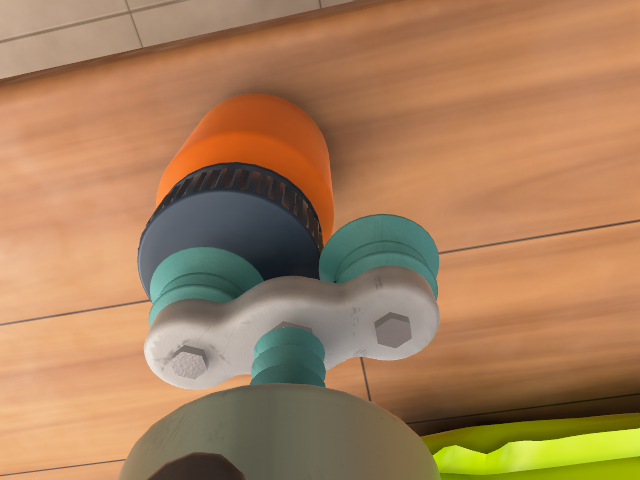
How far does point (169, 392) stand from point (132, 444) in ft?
0.19

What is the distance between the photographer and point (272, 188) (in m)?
0.13

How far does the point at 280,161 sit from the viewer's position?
0.14 metres

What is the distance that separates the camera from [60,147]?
0.686 feet

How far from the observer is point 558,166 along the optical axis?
0.696ft

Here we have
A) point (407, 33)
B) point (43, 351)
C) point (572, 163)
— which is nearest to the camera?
point (407, 33)

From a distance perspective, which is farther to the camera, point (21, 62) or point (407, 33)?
point (21, 62)

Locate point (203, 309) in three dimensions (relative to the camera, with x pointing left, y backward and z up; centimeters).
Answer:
(2.7, -11.2, -1.6)

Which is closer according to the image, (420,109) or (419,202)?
(420,109)

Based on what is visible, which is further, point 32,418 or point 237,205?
point 32,418

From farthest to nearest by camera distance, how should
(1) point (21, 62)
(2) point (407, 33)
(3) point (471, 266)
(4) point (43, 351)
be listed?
(1) point (21, 62)
(4) point (43, 351)
(3) point (471, 266)
(2) point (407, 33)

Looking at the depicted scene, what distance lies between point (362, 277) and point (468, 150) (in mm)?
122

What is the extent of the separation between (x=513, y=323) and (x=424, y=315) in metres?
0.17

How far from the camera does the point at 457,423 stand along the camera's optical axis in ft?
0.97

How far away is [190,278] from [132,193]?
11.6 cm

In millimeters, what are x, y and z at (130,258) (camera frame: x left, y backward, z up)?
(94, -237, -9)

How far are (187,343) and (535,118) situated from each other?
0.17 metres

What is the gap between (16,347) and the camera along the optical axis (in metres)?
0.27

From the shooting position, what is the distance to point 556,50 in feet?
0.62

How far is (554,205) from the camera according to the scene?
222 millimetres

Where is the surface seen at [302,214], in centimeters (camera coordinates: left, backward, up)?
(0.5, -12.7, 0.7)

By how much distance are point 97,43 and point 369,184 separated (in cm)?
87.1

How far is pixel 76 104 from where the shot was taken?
20.0 cm
